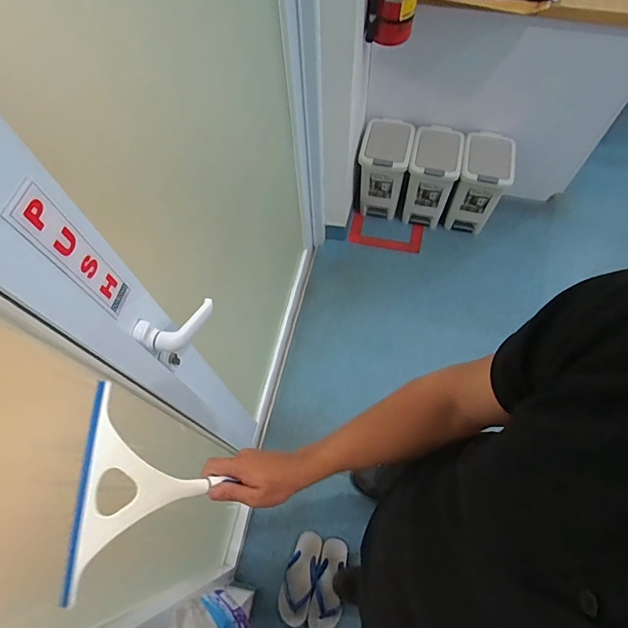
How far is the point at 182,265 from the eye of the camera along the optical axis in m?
1.73

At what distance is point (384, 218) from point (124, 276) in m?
1.35

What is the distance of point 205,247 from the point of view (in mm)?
1669

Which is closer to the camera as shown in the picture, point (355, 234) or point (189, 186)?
point (189, 186)

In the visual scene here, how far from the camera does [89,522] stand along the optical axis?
443 mm

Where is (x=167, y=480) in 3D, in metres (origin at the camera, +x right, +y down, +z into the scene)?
(-0.167, 0.190, 0.477)

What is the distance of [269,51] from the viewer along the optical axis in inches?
39.85

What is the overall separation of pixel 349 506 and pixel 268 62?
4.269 ft

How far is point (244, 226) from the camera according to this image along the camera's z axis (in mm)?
1594

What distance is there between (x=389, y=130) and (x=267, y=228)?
0.57 m

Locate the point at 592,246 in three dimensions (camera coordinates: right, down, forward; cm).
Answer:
(109.2, -26.6, 161.5)

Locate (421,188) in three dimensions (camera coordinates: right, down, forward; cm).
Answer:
(40.2, -46.8, 155.6)

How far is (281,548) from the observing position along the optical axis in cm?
130.2

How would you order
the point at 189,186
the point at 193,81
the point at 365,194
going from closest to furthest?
1. the point at 193,81
2. the point at 189,186
3. the point at 365,194

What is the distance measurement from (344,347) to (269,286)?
0.49m

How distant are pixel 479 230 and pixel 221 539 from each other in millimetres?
1438

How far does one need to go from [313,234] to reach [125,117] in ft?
2.40

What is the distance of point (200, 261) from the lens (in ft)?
5.64

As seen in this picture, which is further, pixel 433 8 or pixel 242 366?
pixel 242 366

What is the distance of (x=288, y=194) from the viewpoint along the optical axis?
148.5 cm

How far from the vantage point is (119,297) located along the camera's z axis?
498mm

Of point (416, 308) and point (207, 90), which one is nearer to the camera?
point (207, 90)

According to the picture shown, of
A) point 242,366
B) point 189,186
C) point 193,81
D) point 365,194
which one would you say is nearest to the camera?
point 193,81
